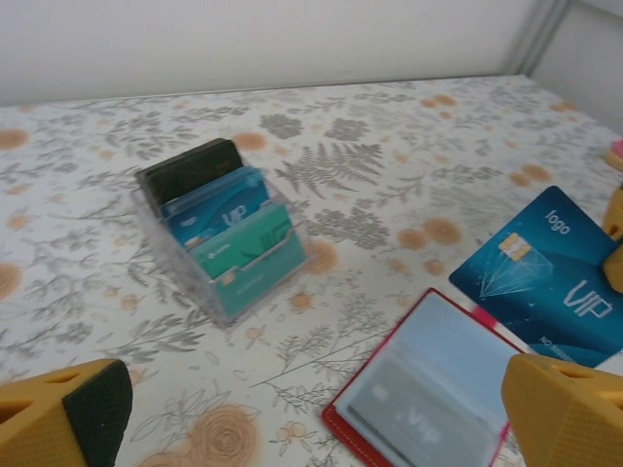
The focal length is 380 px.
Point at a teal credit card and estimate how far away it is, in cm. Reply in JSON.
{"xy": [256, 253], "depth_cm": 30.8}
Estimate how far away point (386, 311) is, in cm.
32.7
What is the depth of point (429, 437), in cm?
25.2
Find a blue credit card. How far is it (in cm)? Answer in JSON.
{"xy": [535, 276], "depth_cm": 15.8}
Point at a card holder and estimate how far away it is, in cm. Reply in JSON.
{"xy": [232, 292], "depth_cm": 29.0}
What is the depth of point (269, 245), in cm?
31.6
